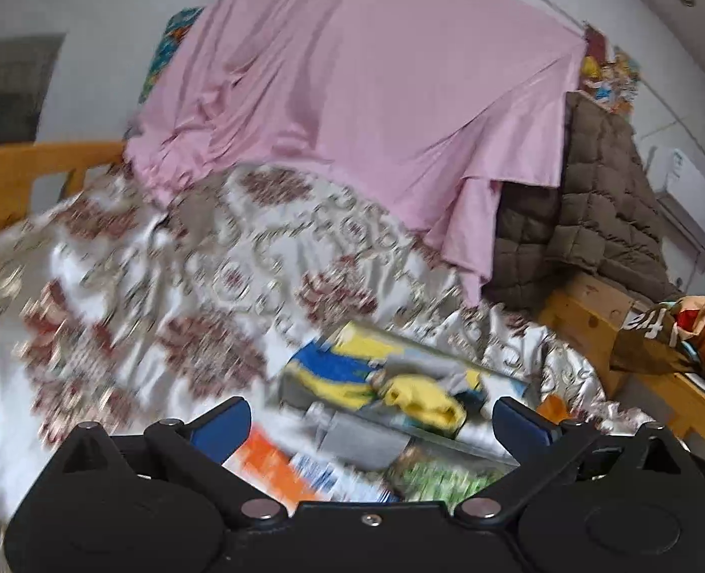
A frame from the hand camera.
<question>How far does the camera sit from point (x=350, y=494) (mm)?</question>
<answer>306</answer>
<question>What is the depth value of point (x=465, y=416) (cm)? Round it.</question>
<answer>41</answer>
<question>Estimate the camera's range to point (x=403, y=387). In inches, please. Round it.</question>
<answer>16</answer>
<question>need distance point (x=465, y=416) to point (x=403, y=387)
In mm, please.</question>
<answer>87</answer>
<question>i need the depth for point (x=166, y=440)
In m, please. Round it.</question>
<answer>0.08</answer>
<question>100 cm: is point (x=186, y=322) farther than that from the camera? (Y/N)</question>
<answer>N</answer>
